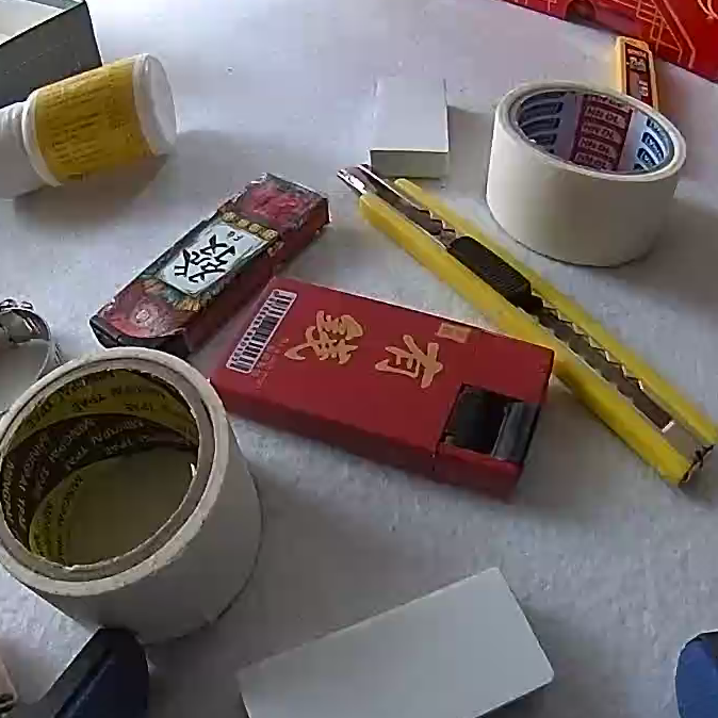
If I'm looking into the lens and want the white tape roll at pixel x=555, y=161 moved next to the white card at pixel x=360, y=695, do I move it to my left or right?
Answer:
right
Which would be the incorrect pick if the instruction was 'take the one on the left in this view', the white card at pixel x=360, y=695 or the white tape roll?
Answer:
the white tape roll
